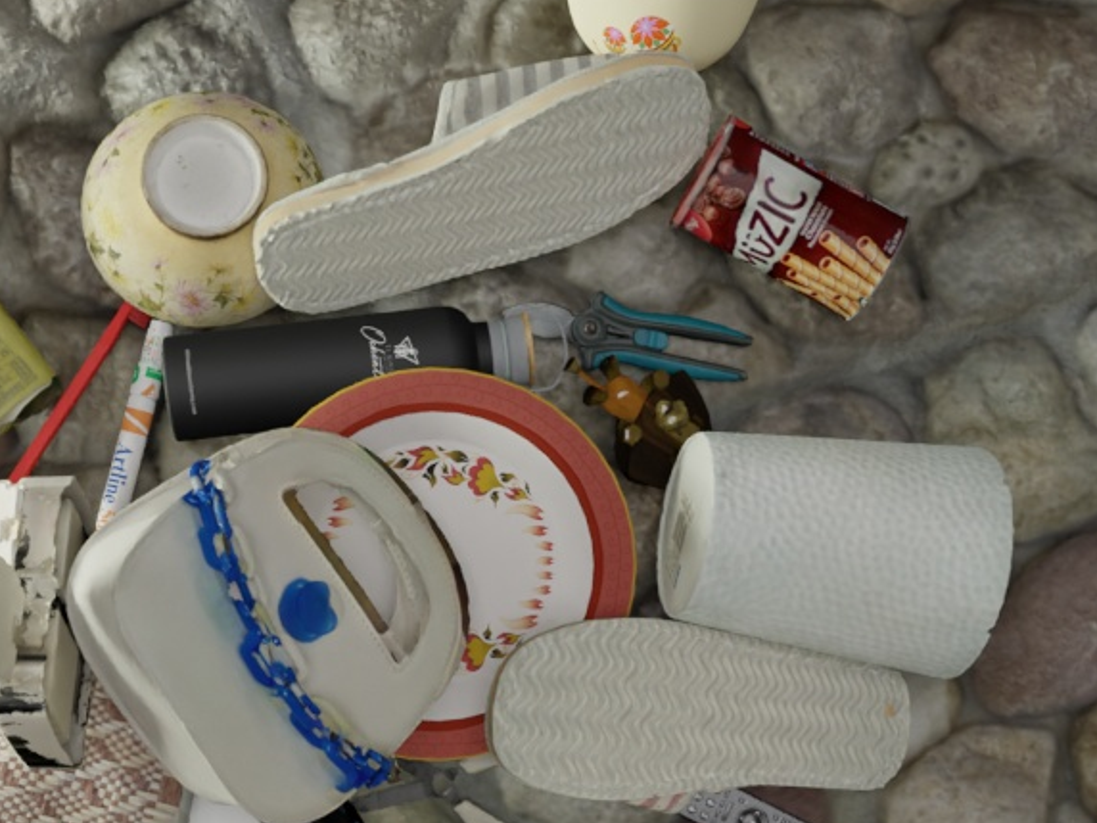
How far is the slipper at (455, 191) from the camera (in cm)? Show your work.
Edges: (253, 237), (711, 107)
Physical size across the line of sight: about 27.1 cm
Size in the image = sqrt((711 - 253)^2 + (237 - 107)^2) = 476 px
Focal length: about 1760 px
Depth = focal length * physical size / size in the image = 1760 * 27.1 / 476 = 100.2 cm
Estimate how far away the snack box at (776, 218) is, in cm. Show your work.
Edges: (697, 167), (886, 274)
Physical size across the line of sight: about 12.6 cm
Size in the image = sqrt((886 - 697)^2 + (274 - 167)^2) = 217 px
Depth = focal length * physical size / size in the image = 1760 * 12.6 / 217 = 102.2 cm
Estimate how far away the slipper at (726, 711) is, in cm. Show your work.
Edges: (488, 711), (911, 709)
Physical size across the line of sight: about 24.4 cm
Size in the image = sqrt((911 - 488)^2 + (711 - 709)^2) = 423 px
Depth = focal length * physical size / size in the image = 1760 * 24.4 / 423 = 101.5 cm
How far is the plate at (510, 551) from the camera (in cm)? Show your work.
Edges: (373, 378), (486, 756)
Physical size across the line of sight: about 22.8 cm
Size in the image = sqrt((486 - 373)^2 + (756 - 378)^2) = 395 px
Depth = focal length * physical size / size in the image = 1760 * 22.8 / 395 = 101.6 cm
